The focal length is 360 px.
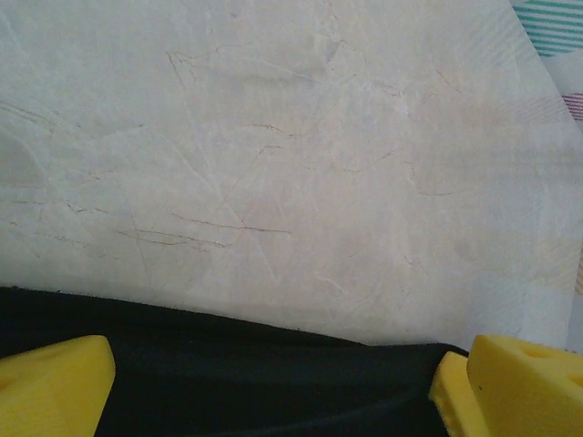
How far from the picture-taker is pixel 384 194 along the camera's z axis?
0.174m

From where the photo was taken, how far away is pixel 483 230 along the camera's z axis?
0.260m

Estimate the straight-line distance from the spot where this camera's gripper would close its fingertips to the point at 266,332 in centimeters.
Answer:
3.9

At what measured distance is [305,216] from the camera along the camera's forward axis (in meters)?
0.140

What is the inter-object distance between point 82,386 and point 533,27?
1.224ft

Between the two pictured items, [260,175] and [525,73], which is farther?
[525,73]

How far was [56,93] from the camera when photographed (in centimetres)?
8.3

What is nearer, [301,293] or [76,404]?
[76,404]

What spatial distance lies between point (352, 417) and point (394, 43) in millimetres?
178

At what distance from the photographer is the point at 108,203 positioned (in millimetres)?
93

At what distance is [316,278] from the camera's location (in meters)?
0.148

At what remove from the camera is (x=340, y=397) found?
15.9 centimetres

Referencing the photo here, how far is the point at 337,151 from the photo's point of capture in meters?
0.148

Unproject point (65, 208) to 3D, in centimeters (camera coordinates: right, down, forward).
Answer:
(-5.4, -0.3, 8.6)

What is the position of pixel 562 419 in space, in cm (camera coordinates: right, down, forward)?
(4.9, 3.6, 6.3)

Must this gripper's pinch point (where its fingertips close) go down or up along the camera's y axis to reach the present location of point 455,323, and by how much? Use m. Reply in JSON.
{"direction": "down", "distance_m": 0.036}

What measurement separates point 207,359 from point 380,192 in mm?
108

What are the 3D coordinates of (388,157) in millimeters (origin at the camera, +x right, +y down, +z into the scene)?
(49, -30, 173)

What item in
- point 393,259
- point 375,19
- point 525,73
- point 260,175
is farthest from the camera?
point 525,73

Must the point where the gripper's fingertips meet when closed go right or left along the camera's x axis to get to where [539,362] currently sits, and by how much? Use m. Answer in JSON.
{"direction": "right", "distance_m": 0.052}

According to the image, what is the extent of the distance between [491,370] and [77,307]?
10.2 centimetres

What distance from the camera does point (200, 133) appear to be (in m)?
0.108

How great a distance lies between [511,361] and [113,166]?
0.105 m

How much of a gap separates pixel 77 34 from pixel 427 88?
0.166m

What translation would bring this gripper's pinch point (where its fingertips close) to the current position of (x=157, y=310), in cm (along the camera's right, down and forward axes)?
(-3.8, -0.9, 0.9)

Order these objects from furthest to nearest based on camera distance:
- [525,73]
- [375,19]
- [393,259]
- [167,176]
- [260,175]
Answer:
[525,73] → [393,259] → [375,19] → [260,175] → [167,176]

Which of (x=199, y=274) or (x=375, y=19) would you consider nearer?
(x=199, y=274)
